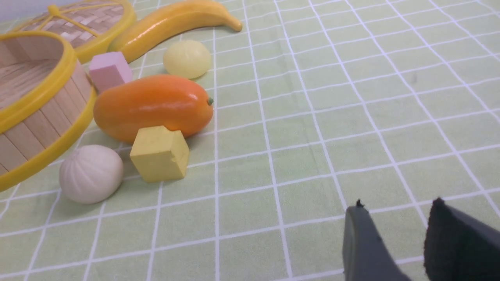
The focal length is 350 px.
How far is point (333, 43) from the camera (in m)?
0.43
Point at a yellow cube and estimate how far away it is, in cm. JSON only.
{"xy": [160, 149], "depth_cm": 30.0}
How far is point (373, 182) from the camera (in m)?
0.28
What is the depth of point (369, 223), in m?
0.10
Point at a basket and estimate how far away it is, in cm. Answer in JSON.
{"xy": [47, 91], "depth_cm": 34.7}
